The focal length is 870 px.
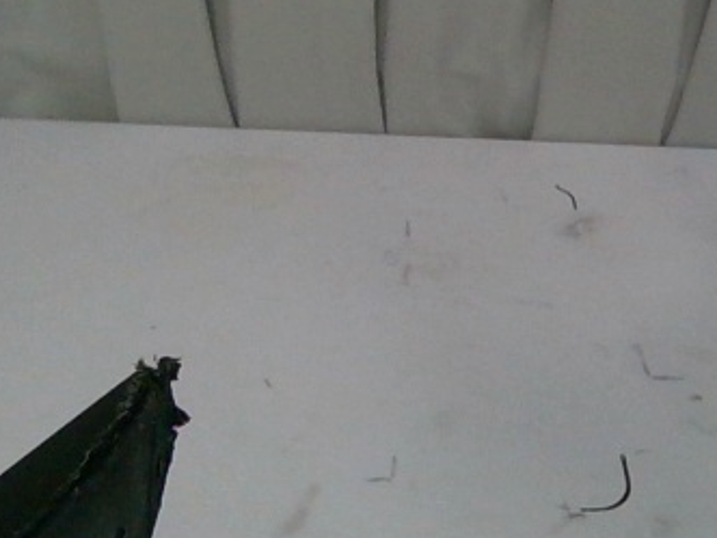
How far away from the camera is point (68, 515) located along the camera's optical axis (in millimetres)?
81

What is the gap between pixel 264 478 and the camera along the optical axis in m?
0.428

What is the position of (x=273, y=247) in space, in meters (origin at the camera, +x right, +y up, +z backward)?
(-0.056, 0.015, -0.585)

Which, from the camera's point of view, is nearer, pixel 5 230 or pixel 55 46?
pixel 5 230

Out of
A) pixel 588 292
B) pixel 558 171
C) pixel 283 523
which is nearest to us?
pixel 283 523

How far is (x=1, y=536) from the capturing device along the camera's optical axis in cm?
7.6

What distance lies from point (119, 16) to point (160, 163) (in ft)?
0.374

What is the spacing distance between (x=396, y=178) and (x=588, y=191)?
146 millimetres

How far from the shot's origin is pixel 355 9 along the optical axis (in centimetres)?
62.8

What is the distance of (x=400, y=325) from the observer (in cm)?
52.0

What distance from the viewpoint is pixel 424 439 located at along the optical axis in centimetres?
44.6

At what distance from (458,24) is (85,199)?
0.988 ft

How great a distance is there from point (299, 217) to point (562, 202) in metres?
0.192

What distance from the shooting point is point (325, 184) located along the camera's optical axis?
647mm

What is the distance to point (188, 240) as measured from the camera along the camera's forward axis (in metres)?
0.590

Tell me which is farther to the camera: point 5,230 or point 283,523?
point 5,230

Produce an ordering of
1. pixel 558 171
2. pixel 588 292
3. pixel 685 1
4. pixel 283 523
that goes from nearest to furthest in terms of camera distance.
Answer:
pixel 283 523, pixel 588 292, pixel 685 1, pixel 558 171

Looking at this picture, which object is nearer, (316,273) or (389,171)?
(316,273)

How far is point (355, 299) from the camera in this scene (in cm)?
54.0

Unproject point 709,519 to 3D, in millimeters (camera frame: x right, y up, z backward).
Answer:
(165, -117, -400)

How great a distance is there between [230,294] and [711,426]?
0.291 meters

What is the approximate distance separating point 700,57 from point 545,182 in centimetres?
15.3

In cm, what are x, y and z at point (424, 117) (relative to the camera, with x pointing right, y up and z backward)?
(5.4, 12.4, -69.4)
